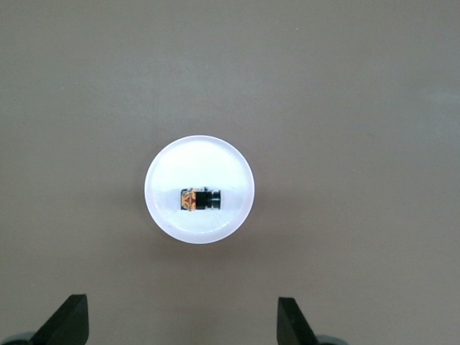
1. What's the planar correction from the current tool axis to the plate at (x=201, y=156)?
0.5 centimetres right and 6.7 centimetres up should do it.
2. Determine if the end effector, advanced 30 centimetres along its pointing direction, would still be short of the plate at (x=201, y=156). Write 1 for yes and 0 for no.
1
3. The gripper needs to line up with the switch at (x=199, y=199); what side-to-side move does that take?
Roughly 0.2 centimetres right.
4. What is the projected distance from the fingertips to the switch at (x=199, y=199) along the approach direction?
Looks like 37.1 centimetres.
